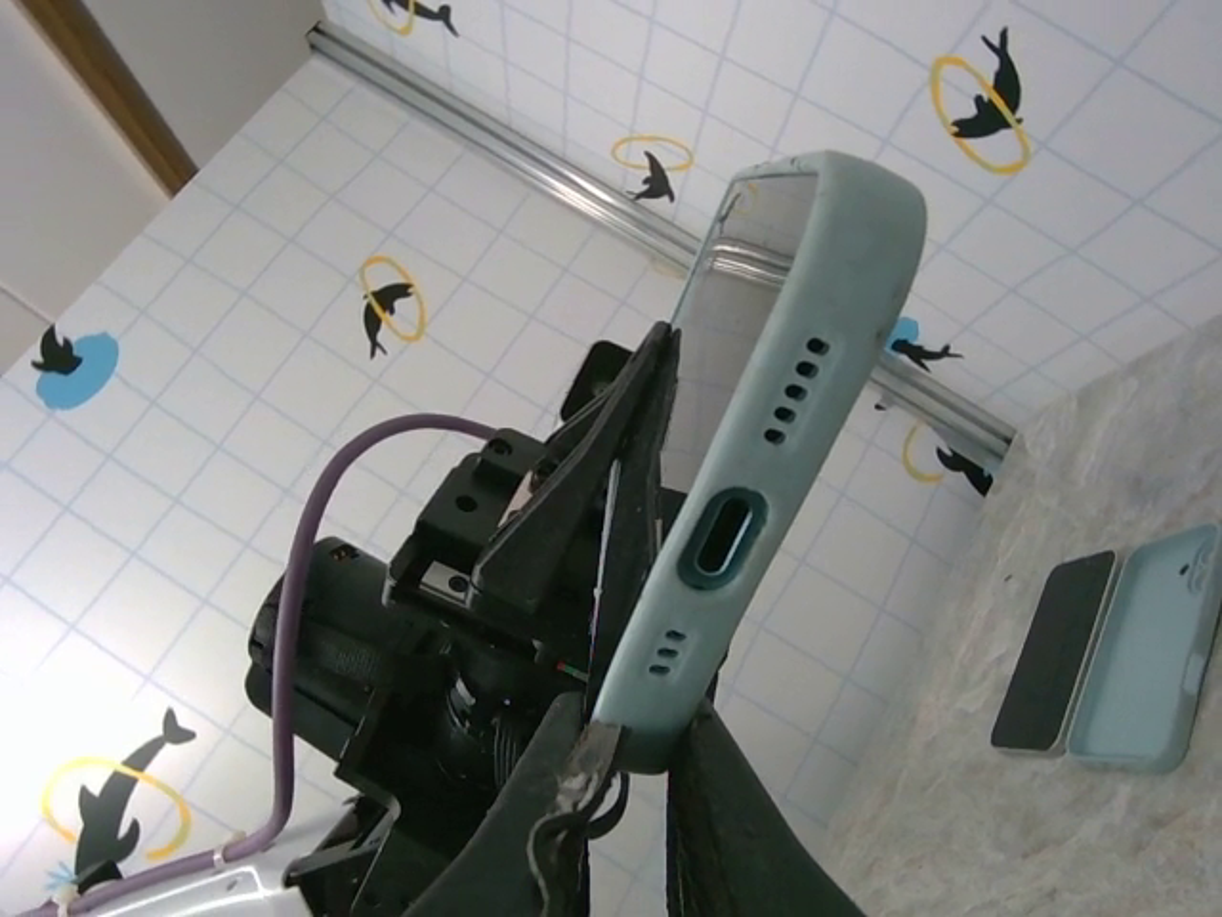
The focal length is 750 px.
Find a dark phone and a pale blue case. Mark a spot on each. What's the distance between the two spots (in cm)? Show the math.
Dark phone: at (1041, 692), depth ≈ 48.4 cm
Pale blue case: at (842, 297), depth ≈ 6.6 cm
Gap in the image plane ≈ 30.6 cm
Depth gap = 48.4 − 6.6 = 41.8 cm
Distance = √(gap in the image plane² + depth gap²) = √(30.6² + 41.8²) = 51.8 cm
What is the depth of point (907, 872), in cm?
52.0
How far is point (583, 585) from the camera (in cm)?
20.9
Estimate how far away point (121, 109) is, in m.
1.855
